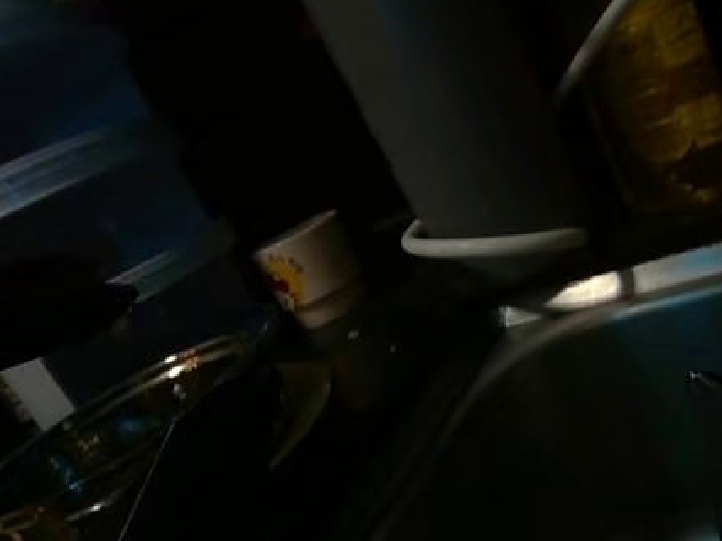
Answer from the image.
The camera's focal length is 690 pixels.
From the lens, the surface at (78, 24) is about 0.561 metres away.
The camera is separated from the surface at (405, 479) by 0.336 metres.
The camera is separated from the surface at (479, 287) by 0.454 metres.
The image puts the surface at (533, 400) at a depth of 0.399 metres.
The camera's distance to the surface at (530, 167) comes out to 0.418 metres.
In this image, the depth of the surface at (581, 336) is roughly 0.408 metres.
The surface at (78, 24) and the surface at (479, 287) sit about 0.377 metres from each other.
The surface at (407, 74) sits 0.411 metres from the camera.
